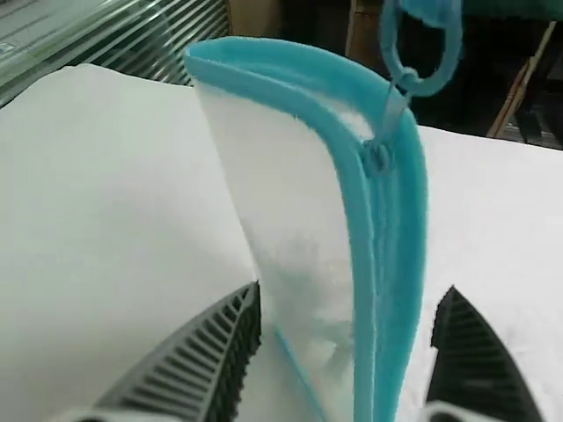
Operator: I'd like the distance from the camera to the point at (205, 180). I need it in centimetres.
Robot: 42.3
Operator: Say the depth of the point at (121, 179). I need it in centimetres.
Robot: 41.8
Operator: Checking: how far is the point at (3, 358) from my camera right now? I need it in centimetres.
Robot: 27.9
Operator: If I'm looking through this camera, how far away is the point at (540, 137)? I need it in centimetres.
Robot: 183.2
Operator: is the point at (143, 41) more distant from the lens than the point at (46, 324)
(yes/no)
Robot: Yes.
Operator: Depth to the point at (531, 220), please. I need it in centimetres.
Robot: 40.3
